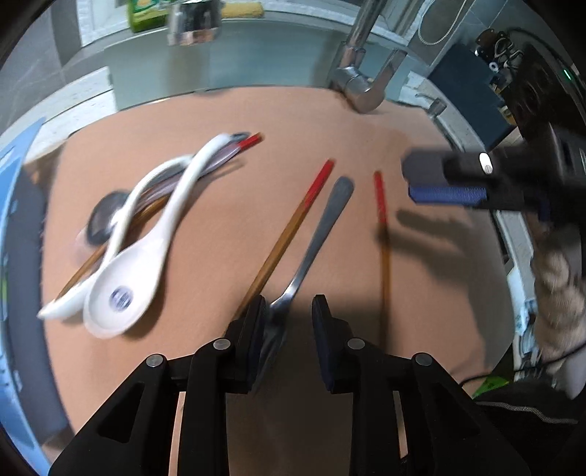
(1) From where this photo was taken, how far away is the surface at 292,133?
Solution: 0.197 m, roughly.
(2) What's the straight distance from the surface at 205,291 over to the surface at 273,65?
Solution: About 0.304 m apart.
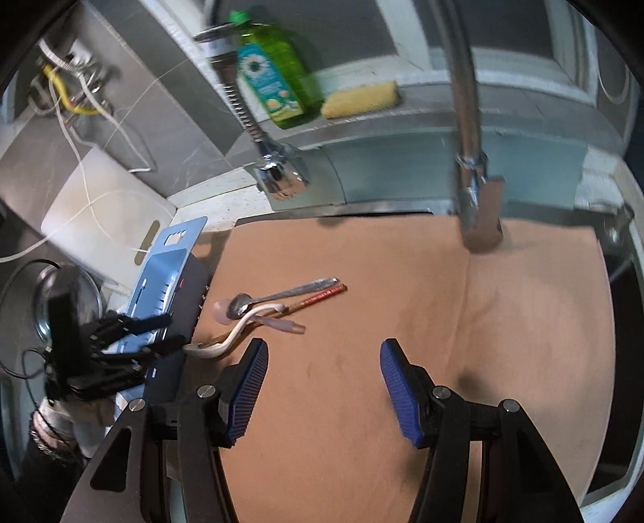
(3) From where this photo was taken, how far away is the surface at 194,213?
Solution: 0.572 m, roughly.
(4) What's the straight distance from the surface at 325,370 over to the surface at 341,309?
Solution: About 0.064 m apart.
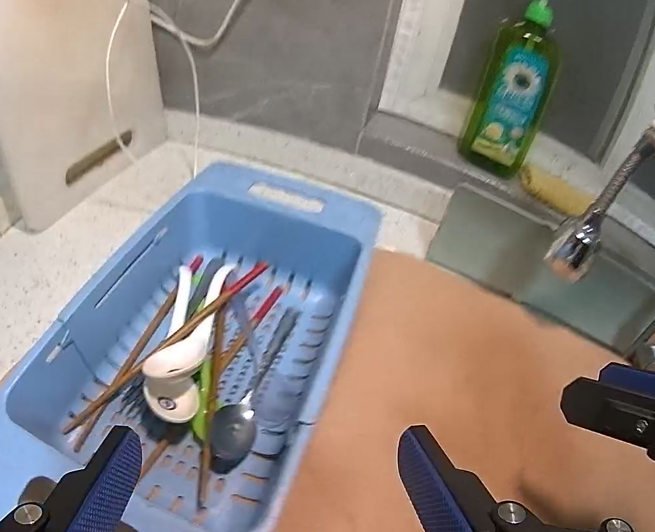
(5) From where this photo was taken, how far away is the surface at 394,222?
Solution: 0.529 m, roughly.
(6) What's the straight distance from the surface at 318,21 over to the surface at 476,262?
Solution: About 0.348 m apart.
